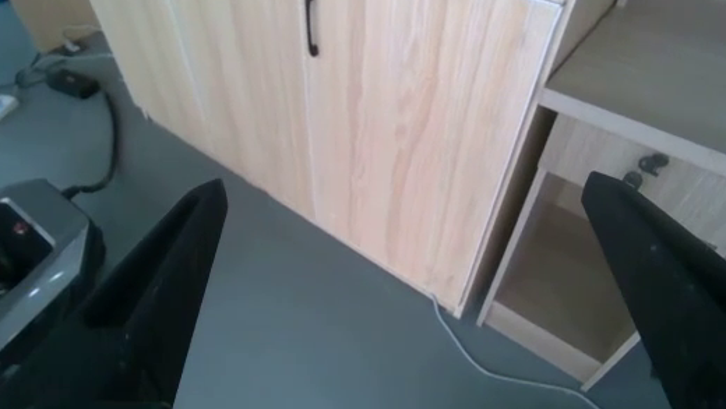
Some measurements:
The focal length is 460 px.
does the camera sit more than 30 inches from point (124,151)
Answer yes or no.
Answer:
Yes
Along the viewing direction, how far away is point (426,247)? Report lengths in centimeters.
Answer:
Roughly 101.2 centimeters
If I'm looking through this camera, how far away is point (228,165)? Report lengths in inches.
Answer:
Roughly 52.9 inches
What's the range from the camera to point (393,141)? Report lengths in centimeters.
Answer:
Roughly 87.8 centimeters
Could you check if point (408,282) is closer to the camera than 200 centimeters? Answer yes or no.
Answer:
Yes
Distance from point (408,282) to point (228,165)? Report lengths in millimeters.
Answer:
Roughly 628 millimeters
